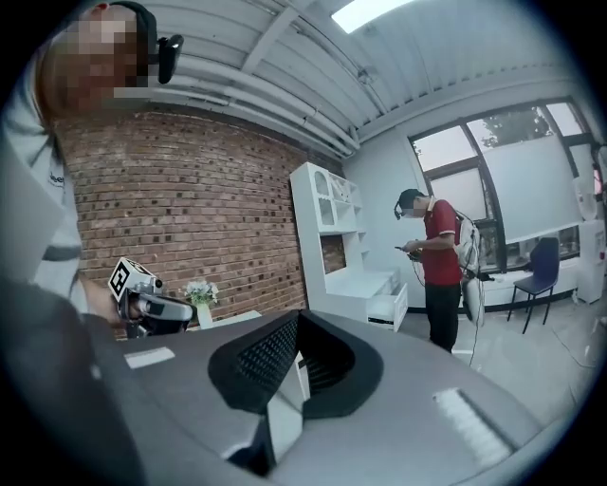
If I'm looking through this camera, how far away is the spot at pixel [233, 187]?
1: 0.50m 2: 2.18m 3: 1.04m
3: 1.04m
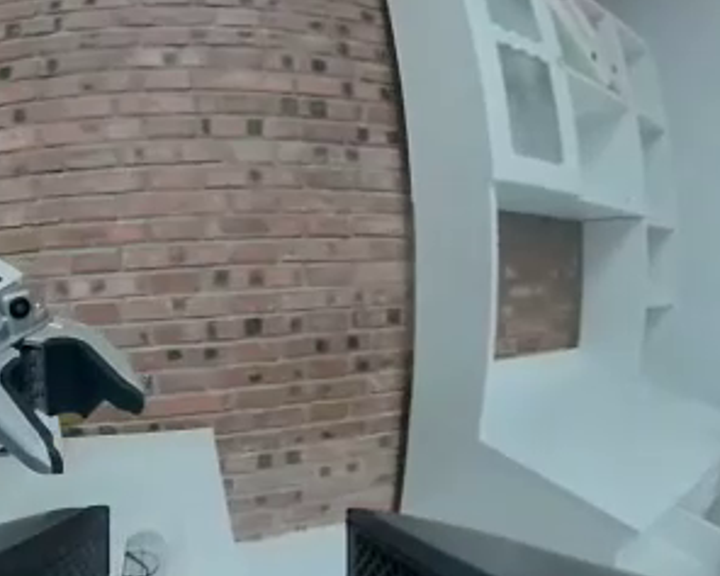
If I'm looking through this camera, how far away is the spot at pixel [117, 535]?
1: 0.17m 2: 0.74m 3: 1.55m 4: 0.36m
4: 0.36m
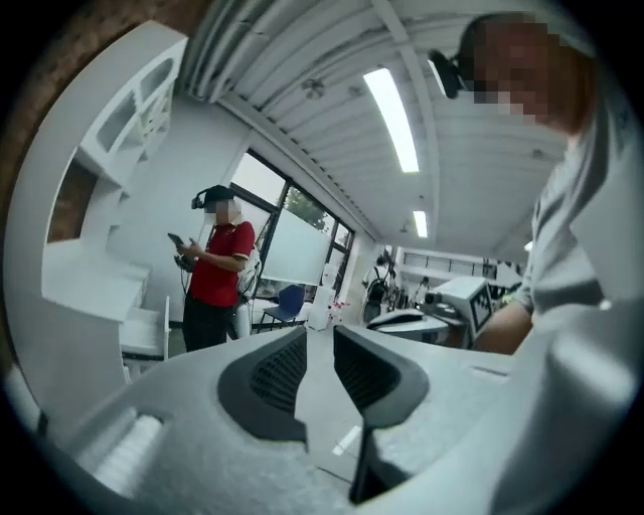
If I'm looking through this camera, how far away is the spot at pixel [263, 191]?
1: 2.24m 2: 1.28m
1: 2.24m
